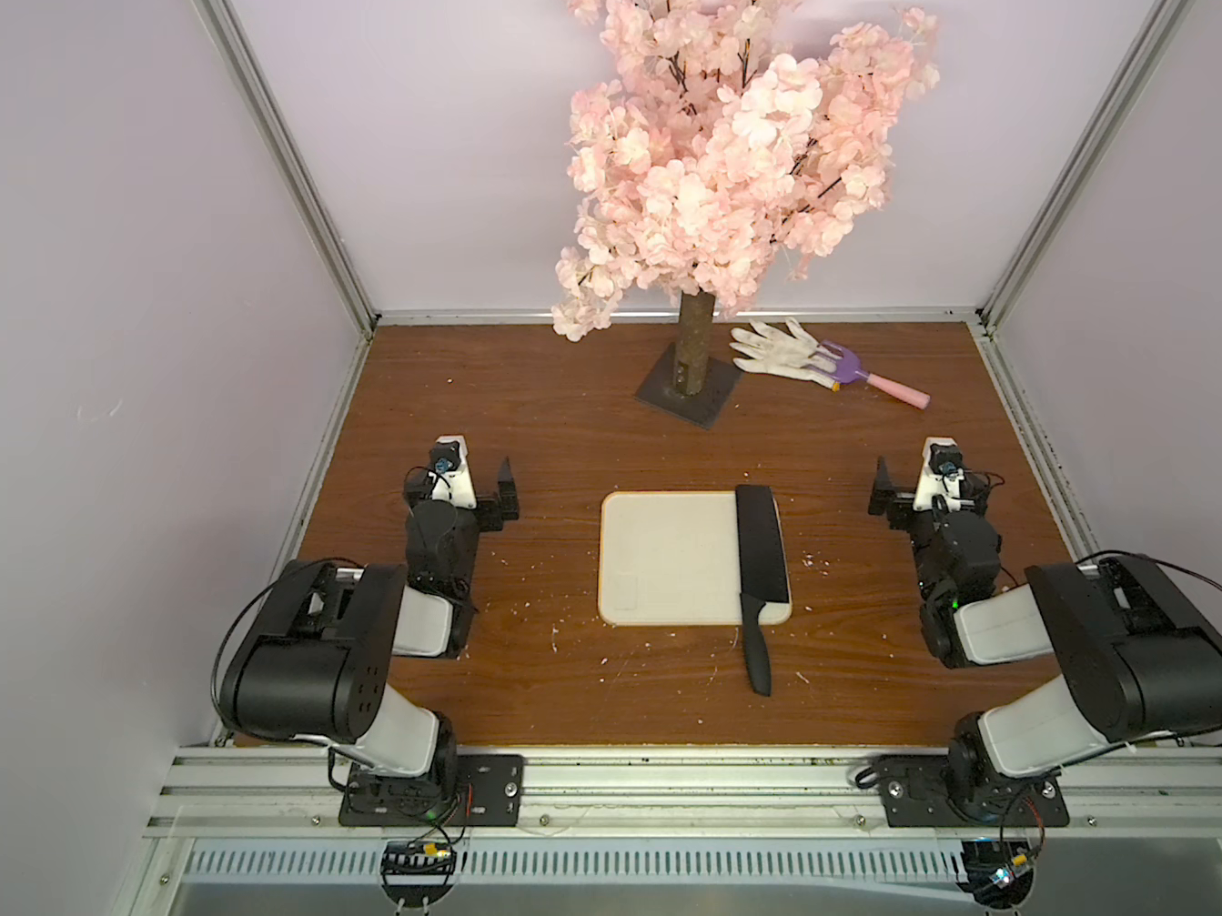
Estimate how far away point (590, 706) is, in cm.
81.5
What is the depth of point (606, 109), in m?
0.638
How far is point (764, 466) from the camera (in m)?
1.037
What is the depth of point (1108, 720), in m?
0.456
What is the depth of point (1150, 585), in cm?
50.2
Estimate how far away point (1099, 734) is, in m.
0.467
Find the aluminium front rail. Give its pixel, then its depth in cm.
(1160, 790), 75.3 cm
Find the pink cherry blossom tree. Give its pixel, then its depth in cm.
(709, 156), 61.7 cm
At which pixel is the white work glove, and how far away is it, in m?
(759, 346), 1.187 m
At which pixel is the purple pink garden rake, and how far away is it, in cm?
(849, 369), 113.6 cm
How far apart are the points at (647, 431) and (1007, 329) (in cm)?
72.0
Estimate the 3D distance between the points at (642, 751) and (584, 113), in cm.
71.6
